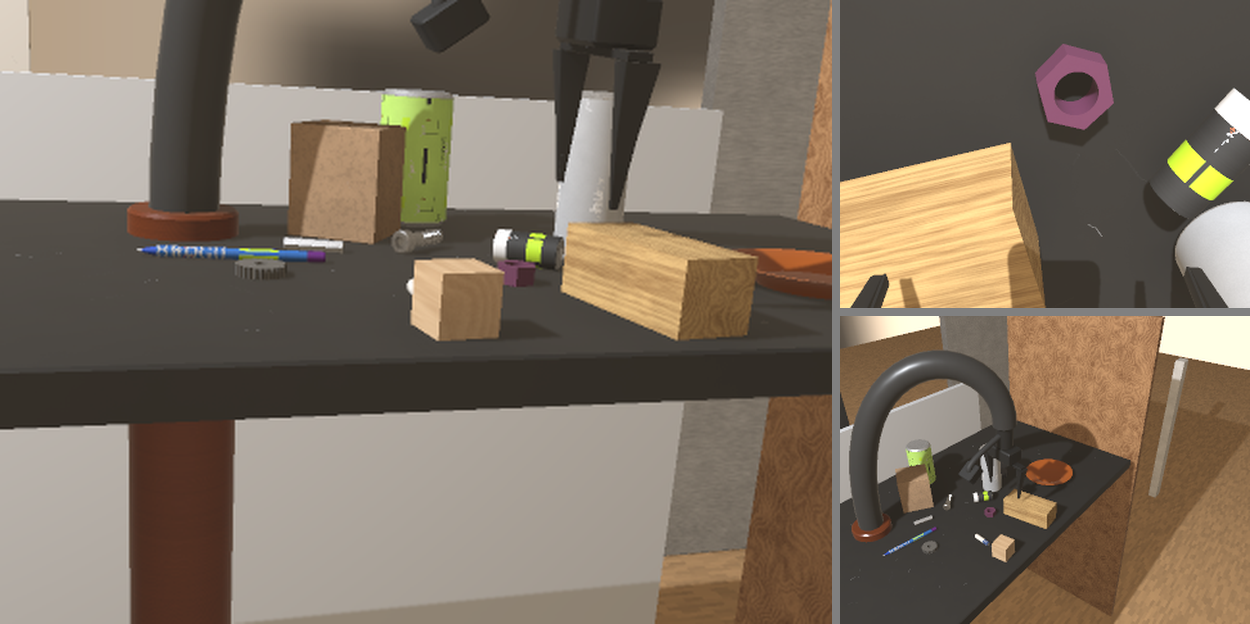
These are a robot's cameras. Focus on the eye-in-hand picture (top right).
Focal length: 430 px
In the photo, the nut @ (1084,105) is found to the right of the gripper.
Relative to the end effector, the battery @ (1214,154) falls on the right.
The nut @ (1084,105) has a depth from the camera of 166 mm.
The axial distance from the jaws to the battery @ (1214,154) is 47 mm.
